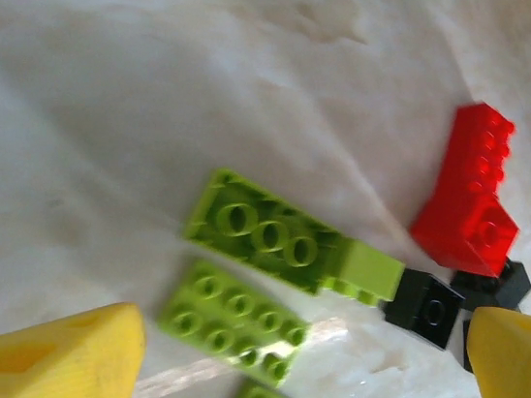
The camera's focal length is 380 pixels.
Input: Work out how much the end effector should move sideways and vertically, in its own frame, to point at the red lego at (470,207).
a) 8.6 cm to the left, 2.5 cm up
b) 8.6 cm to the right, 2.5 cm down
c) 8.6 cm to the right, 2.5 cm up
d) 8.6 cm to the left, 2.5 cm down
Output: b
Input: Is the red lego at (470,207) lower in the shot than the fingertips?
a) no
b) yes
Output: a
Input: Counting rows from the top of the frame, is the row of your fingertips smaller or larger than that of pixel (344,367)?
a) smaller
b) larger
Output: a
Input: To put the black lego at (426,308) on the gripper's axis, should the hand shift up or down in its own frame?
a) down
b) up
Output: a
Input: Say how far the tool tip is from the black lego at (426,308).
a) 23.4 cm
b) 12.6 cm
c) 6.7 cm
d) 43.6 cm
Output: b
